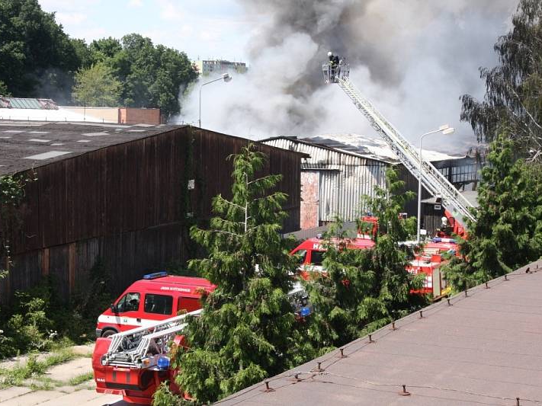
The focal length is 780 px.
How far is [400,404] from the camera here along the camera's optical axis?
753 cm

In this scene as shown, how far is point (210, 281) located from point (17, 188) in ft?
28.8

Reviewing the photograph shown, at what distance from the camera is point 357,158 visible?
132 feet

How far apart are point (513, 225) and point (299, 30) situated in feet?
204

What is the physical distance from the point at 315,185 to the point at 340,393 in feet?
110

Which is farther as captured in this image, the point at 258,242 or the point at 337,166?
the point at 337,166

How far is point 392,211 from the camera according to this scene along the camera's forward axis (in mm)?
15191

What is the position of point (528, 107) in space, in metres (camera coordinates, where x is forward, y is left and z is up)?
(40.05, -13.30, 4.96)

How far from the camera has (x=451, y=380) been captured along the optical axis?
832 centimetres

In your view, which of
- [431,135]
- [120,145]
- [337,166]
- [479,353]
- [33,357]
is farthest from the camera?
[431,135]

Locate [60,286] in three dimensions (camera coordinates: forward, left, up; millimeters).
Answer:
(20789, 5640, -2248)

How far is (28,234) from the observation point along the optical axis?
19413mm

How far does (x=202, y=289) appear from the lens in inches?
473

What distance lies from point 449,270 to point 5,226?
36.7 ft

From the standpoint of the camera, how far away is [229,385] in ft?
35.6

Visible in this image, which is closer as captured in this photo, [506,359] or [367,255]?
[506,359]

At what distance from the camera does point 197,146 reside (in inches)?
1070

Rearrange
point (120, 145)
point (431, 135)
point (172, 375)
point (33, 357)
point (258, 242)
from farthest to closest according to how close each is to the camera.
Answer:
1. point (431, 135)
2. point (120, 145)
3. point (33, 357)
4. point (172, 375)
5. point (258, 242)

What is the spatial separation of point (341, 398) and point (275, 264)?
4253 millimetres

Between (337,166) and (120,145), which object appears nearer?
(120,145)

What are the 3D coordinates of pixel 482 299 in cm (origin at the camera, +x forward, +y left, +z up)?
(1269, -347, -158)

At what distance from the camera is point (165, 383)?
41.0 ft

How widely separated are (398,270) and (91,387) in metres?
6.73
